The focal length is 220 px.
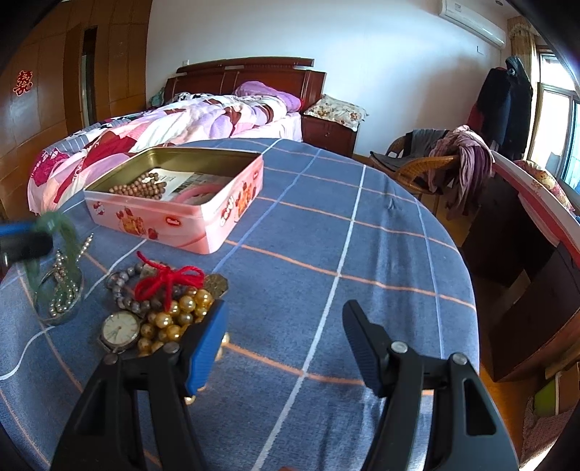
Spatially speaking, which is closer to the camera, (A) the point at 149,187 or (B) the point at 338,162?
(A) the point at 149,187

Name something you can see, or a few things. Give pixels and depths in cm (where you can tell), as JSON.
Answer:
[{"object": "tin", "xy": [174, 191], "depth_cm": 26.3}, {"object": "bed", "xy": [163, 123], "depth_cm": 71.5}, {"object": "blue checked cloth", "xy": [344, 236], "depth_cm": 21.8}, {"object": "wicker chair", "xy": [424, 170], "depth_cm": 80.1}, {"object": "bangle", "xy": [54, 236]}]

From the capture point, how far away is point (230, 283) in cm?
16.5

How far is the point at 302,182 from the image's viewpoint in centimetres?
30.3

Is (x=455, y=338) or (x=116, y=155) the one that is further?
(x=116, y=155)

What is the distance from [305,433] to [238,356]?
6.1 cm

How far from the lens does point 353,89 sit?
172.1cm

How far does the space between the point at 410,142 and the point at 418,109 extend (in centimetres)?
104.0

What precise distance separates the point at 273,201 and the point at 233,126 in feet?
3.017

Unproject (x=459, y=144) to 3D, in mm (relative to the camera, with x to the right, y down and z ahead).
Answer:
(752, -440, 645)

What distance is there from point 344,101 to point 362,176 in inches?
82.43

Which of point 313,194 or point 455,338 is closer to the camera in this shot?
point 455,338

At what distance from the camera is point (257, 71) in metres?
1.749

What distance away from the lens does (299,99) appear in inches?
69.16

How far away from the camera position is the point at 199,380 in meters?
0.066

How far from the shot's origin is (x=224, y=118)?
0.858 m

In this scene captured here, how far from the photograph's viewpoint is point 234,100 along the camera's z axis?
59.94 inches

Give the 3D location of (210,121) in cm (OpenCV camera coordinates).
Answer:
(-30.0, -51.9, 77.9)
